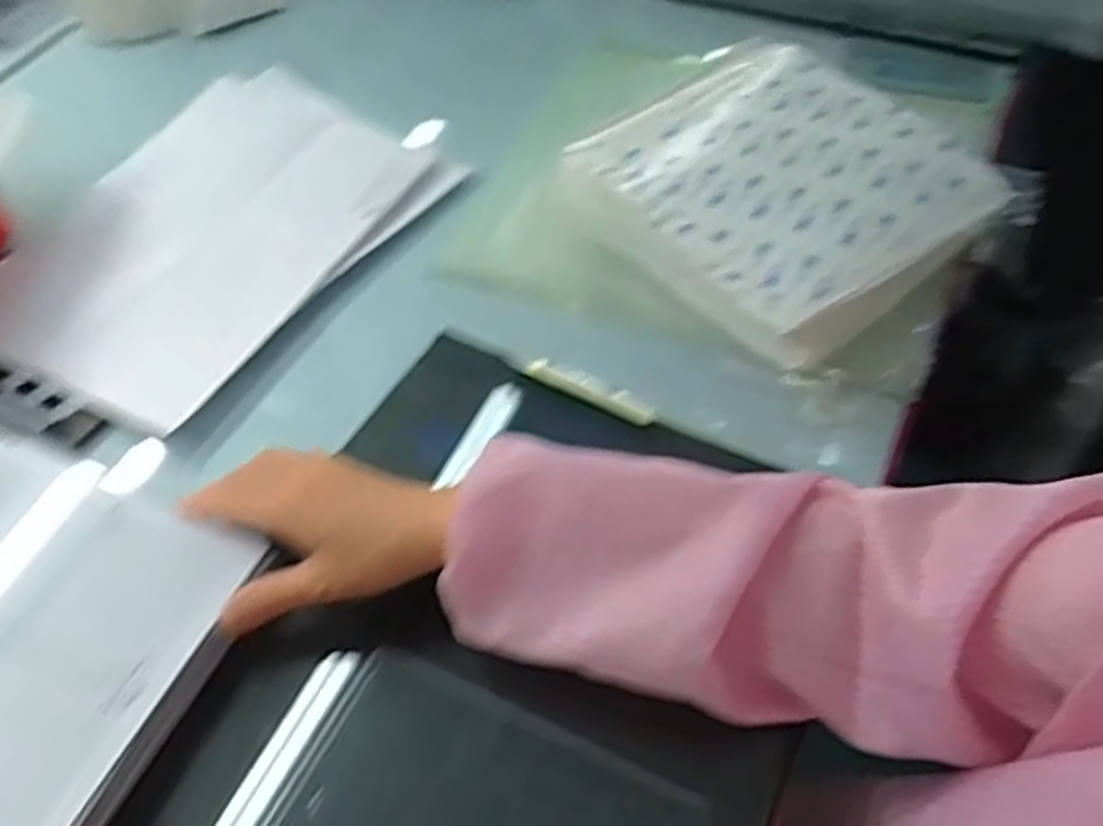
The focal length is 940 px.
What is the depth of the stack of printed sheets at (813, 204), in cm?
61.9
